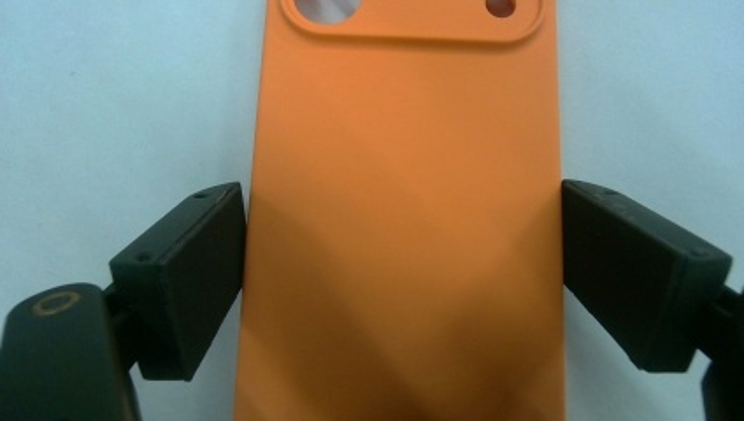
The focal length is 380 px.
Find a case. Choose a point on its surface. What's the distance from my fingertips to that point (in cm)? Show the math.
Where the fingertips would meet: at (401, 232), depth ≈ 11.2 cm
Case: at (404, 218), depth ≈ 8.3 cm
Ahead = object depth − fingertip depth = 8.3 − 11.2 = -2.9 cm
Right of the fingertips ≈ -0.2 cm
Down from the fingertips ≈ -0.5 cm
Total distance = √(ahead² + right² + down²) = √((-2.9)² + (-0.2)² + (-0.5)²) = 2.9 cm
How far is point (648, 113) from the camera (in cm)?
10.4
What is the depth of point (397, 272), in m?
0.082
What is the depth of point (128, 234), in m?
0.099
